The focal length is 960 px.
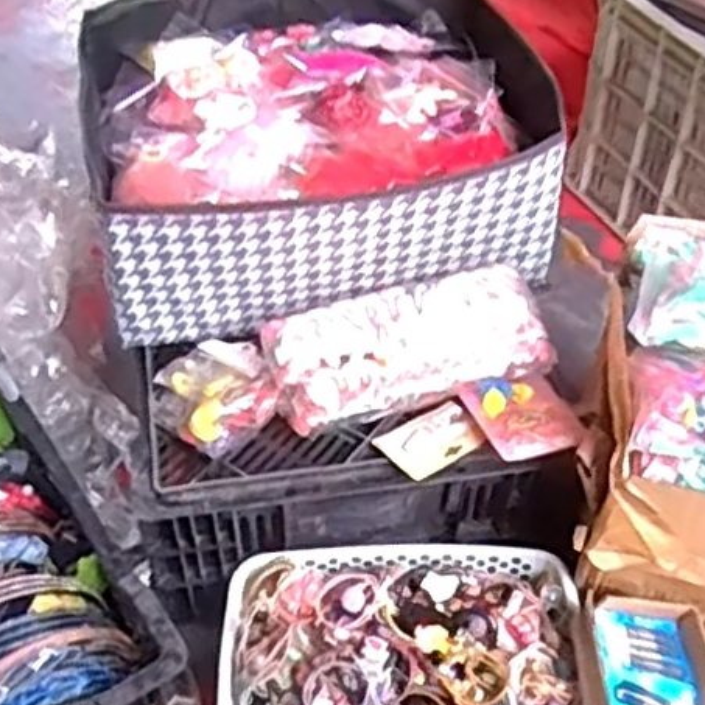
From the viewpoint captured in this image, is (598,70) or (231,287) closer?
(231,287)

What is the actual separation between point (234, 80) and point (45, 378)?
1.282 feet

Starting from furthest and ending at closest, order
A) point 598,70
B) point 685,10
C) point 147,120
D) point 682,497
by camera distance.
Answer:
point 598,70
point 685,10
point 147,120
point 682,497

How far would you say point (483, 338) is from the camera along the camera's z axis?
800 millimetres

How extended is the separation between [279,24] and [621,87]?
0.45 m

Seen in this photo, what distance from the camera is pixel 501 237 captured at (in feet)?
2.82

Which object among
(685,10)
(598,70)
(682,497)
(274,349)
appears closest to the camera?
(682,497)

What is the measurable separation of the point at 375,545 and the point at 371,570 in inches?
1.40

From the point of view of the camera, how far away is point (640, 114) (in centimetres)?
120.2

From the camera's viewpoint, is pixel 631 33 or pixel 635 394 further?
pixel 631 33

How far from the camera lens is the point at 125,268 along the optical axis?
78.8cm

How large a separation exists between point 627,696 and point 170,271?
1.630ft

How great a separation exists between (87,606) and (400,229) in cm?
39.3

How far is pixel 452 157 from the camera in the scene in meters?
0.81

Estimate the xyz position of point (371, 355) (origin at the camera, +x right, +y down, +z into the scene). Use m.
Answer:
(0.015, 0.003, 0.783)

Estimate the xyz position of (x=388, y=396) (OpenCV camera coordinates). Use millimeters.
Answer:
(29, 36, 786)

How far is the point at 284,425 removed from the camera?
0.82 metres

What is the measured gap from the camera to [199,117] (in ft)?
2.76

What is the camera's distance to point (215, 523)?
2.620ft

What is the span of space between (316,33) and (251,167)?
0.865ft

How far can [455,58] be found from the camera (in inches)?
38.24

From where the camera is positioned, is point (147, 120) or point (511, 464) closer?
point (511, 464)

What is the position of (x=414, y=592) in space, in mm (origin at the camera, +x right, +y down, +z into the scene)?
(54, 207, 817)
